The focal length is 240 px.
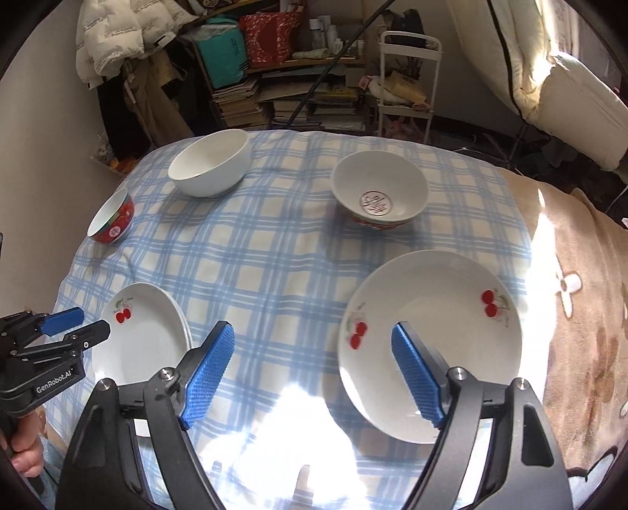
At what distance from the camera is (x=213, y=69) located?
682mm

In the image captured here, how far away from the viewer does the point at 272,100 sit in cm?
86.5

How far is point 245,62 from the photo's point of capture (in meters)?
0.697

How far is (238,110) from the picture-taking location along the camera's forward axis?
0.889 meters

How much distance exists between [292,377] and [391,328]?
10.8cm

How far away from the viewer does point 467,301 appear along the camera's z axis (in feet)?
0.721

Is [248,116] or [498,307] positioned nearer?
[498,307]

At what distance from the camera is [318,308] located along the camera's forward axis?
0.782 feet

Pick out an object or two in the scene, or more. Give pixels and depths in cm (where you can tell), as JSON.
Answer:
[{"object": "white rack", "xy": [408, 79], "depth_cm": 64.0}, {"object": "brown blanket", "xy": [581, 314]}]

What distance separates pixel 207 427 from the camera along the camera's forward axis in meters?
0.190

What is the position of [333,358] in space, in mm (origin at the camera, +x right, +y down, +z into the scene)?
(19, 94, 217)

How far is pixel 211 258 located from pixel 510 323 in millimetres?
348

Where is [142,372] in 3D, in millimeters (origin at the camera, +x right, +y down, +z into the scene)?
(-210, 137, 219)

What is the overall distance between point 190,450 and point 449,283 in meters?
0.263

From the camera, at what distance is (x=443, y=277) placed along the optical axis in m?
0.234

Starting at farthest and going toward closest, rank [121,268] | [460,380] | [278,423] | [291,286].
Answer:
[121,268]
[291,286]
[278,423]
[460,380]

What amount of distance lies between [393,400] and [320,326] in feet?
0.338
